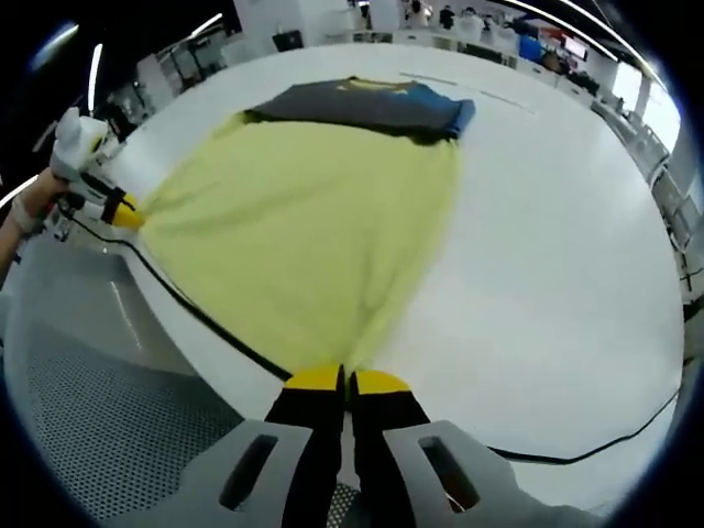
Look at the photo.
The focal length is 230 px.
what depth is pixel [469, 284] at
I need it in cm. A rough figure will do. It's 13 cm away.
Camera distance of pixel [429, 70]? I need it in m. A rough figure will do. Looks like 0.37 m.
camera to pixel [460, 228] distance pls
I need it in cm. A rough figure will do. Roughly 15 cm from the viewpoint.
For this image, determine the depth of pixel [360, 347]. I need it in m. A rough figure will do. Roughly 0.12 m from the viewpoint.
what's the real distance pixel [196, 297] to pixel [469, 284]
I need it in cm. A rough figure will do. 20 cm
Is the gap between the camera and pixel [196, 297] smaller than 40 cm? yep
